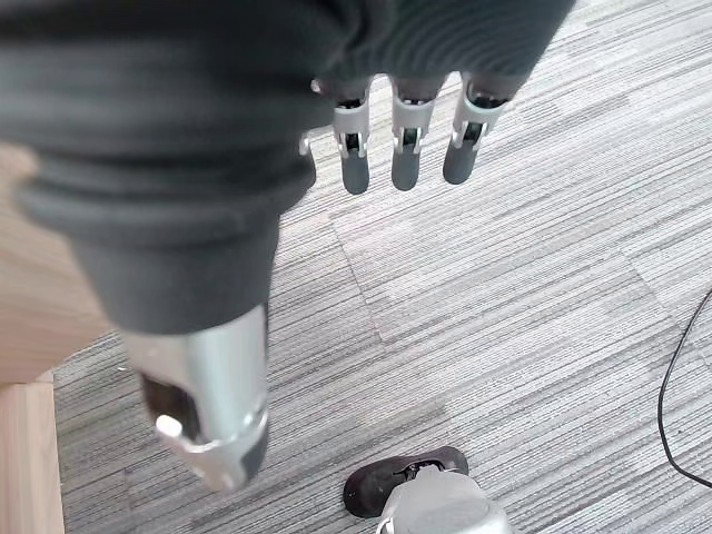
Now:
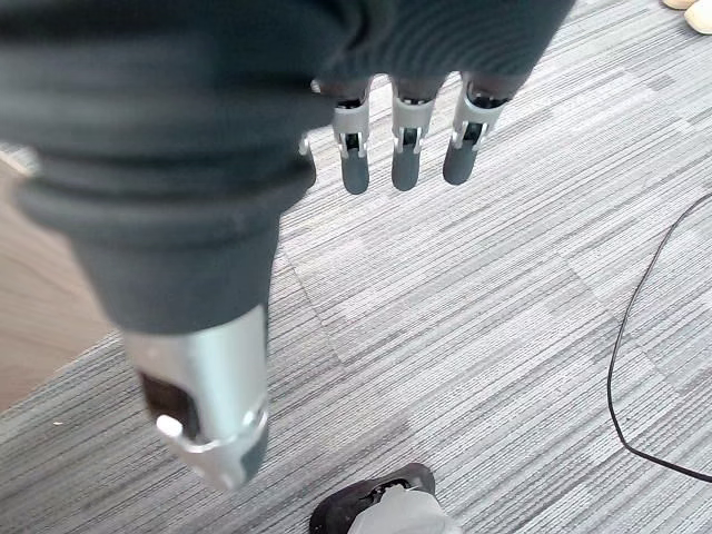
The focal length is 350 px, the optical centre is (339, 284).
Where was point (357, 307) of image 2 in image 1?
[401, 289]
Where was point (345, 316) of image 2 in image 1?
[389, 296]
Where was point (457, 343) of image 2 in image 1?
[502, 334]
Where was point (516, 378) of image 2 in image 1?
[563, 377]
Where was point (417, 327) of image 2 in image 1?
[461, 315]
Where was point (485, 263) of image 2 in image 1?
[541, 255]
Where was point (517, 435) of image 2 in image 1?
[558, 434]
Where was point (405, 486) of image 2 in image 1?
[440, 468]
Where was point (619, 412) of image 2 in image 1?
[670, 423]
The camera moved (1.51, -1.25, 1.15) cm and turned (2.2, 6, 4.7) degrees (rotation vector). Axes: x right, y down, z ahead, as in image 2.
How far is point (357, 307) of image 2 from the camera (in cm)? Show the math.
Same point in image 1: (401, 289)
Lens distortion: small
Without the rotation = (401, 289) rotated by (-2.2, -6, -4.7) degrees = (365, 299)
Parallax in x = 365 - 357 = 8 px, too small to triangulate
Depth ~ 59.7 cm
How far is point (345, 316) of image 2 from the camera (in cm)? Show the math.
Same point in image 1: (389, 296)
Lens distortion: small
Without the rotation = (389, 296) rotated by (-2.2, -6, -4.7) degrees = (353, 307)
Parallax in y = 307 - 316 = -9 px, too small to triangulate
Depth ~ 59.2 cm
